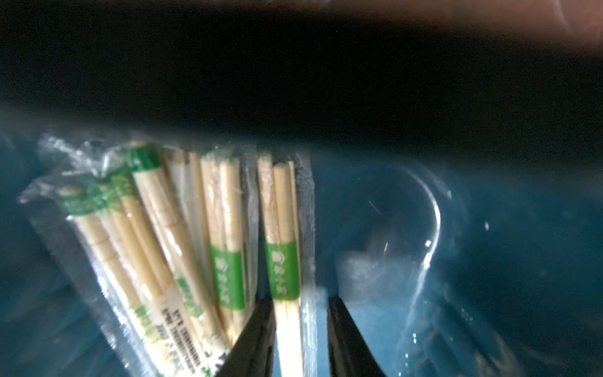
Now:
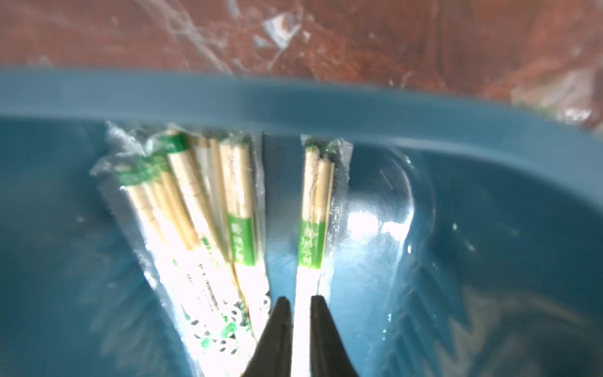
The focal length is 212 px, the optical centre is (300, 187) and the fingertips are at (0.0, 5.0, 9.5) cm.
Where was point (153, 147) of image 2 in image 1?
[110, 164]
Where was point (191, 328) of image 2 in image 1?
out of view
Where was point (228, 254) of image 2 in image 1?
[211, 296]
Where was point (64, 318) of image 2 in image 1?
out of view
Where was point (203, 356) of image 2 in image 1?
out of view
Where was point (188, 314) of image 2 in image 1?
[160, 373]
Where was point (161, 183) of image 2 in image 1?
[122, 212]
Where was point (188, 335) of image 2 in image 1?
out of view
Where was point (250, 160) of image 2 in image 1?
[240, 180]
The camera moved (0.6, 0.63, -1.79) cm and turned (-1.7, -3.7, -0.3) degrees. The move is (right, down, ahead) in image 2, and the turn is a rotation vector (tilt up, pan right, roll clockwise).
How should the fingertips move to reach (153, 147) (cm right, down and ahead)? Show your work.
Match in image 1: (110, 164)
Lens distortion: small
With the camera's turn undone = (110, 164) rotated by (1.7, 3.7, 0.3) degrees = (133, 158)
Shift in x = 133 - 153 = -20 px
Pixels from centre = 133 - 300 = -167 px
Depth = (focal length * move right - pixels from centre * move ahead) / shift = (212 * 0.6 - (-167) * (-1.79)) / (-20) = (127.2 - 298.93) / (-20) = -171.73 / (-20) = 8.6 cm
Right of the camera = (x - centre x) * depth / focal length = (153 - 300) * 8.6 / 212 = -6.0 cm
Down from the camera = (y - centre y) * depth / focal length = (147 - 187) * 8.6 / 212 = -1.6 cm
Offset = (right, down, depth) - fingertips = (-6.0, -1.6, 8.6) - (0.0, 5.0, 9.5) = (-6.0, -6.6, -0.9) cm
Between the fingers? no
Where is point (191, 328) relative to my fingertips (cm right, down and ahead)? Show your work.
Match in image 1: out of view, so can't triangulate
Depth by eye ~ 12.2 cm
Right of the camera ~ -6.3 cm
Down from the camera ~ 7.6 cm
Offset = (right, down, depth) - fingertips = (-6.3, 7.6, 12.2) - (0.0, 5.0, 9.5) = (-6.3, 2.6, 2.7) cm
Between the fingers? no
